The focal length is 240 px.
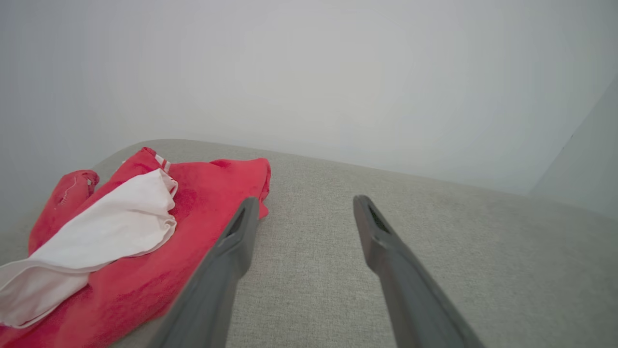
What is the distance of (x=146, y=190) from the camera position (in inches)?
7.92

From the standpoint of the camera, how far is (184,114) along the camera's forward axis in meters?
0.576

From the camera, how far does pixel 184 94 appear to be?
553mm

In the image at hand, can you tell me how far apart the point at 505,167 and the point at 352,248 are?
2.091ft

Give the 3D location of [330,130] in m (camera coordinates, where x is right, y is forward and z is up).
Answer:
(0.058, 0.598, 0.093)

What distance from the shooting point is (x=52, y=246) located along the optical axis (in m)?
0.155

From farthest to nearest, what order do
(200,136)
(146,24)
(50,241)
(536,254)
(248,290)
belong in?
(200,136)
(146,24)
(536,254)
(248,290)
(50,241)

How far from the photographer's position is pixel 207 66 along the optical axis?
522mm

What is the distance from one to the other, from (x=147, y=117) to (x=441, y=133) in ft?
2.411

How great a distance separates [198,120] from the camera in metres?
0.585

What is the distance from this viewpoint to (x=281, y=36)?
19.29 inches

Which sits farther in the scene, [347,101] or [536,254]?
[347,101]

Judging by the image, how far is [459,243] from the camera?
1.002ft

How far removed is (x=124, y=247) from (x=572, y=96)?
3.002ft

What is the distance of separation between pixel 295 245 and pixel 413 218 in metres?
0.176

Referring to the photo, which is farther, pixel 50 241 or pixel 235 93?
pixel 235 93

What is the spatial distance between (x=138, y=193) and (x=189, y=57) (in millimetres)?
425

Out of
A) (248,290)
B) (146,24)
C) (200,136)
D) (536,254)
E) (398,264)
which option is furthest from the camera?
(200,136)

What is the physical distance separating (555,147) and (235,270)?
0.895 meters

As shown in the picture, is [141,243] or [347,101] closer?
[141,243]

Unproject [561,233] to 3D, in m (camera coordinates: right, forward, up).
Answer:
(0.397, 0.355, -0.102)

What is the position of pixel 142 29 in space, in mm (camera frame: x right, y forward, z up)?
(-344, 482, 288)

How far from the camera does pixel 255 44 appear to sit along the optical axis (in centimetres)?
49.8
